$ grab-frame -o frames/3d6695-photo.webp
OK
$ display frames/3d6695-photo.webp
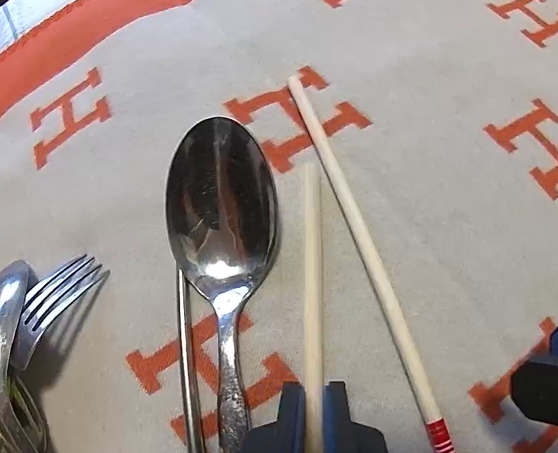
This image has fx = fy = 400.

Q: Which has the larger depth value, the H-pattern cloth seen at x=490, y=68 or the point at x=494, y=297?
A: the H-pattern cloth seen at x=490, y=68
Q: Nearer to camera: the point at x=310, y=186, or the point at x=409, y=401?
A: the point at x=409, y=401
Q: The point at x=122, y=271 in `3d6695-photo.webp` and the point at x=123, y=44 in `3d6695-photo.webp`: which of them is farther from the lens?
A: the point at x=123, y=44 in `3d6695-photo.webp`
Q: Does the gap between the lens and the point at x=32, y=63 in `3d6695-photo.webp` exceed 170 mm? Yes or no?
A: yes
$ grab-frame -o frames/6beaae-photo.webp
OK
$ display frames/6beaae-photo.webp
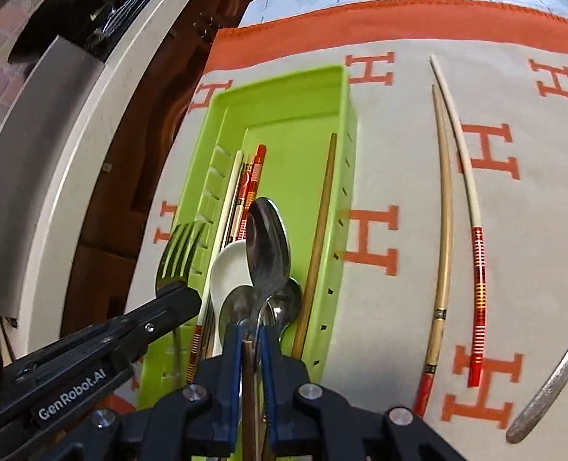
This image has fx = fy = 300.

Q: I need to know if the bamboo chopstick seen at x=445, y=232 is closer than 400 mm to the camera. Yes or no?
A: yes
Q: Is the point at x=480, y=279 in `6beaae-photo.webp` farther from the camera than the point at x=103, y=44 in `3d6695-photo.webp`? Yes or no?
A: no
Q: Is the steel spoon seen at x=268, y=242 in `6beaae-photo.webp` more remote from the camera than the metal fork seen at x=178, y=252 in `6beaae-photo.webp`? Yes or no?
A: no
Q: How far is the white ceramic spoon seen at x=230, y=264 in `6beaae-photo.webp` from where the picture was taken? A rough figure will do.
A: 192 mm
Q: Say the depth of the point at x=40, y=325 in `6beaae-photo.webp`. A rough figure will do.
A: 213 mm
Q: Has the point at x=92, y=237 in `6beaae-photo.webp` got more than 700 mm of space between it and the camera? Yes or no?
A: no
